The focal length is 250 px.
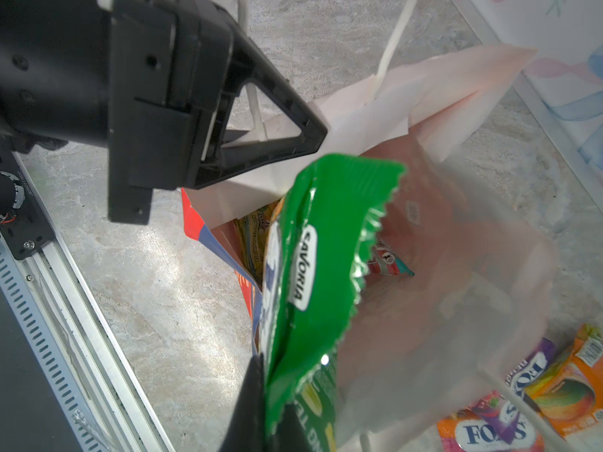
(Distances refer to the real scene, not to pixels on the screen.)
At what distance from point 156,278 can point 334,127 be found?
355 mm

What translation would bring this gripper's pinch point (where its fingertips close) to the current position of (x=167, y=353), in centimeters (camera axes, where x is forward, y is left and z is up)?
(27.4, 19.3, -13.5)

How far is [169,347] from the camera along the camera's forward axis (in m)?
0.368

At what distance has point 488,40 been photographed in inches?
17.07

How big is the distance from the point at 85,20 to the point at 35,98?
27 millimetres

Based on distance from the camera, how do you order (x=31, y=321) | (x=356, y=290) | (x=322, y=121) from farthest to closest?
1. (x=31, y=321)
2. (x=322, y=121)
3. (x=356, y=290)

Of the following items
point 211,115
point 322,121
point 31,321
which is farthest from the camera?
point 31,321

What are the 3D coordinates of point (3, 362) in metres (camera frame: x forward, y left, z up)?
(0.336, 0.476, -0.205)

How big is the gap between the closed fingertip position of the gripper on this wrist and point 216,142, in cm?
9.3

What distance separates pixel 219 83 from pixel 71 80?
0.151 ft

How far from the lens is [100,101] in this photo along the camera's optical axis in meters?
0.075

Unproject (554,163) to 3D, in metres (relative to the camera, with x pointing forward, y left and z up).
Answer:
(0.427, -0.358, 0.085)

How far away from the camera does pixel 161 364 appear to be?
36.5 cm

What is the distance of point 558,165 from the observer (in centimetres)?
42.8

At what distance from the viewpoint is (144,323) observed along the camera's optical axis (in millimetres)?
365

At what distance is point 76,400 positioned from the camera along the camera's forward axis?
1.139 feet

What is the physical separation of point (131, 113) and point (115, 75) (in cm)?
1.1

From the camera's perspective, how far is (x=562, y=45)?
15.64 inches

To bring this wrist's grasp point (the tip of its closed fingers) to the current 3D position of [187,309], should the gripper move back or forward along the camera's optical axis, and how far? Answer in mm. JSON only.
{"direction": "forward", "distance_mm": 279}

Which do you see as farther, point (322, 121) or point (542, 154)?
point (542, 154)

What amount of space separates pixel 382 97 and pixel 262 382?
142 millimetres

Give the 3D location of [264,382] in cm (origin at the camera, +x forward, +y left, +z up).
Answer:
(7.1, 1.1, -4.1)

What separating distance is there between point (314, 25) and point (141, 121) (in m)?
0.433

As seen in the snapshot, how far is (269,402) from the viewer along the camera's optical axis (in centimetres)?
6.5

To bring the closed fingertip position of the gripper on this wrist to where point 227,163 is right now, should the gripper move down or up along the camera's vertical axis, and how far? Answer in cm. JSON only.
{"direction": "up", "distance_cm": 8.0}

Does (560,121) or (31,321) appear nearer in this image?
(31,321)

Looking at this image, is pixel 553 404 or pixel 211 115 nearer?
pixel 211 115
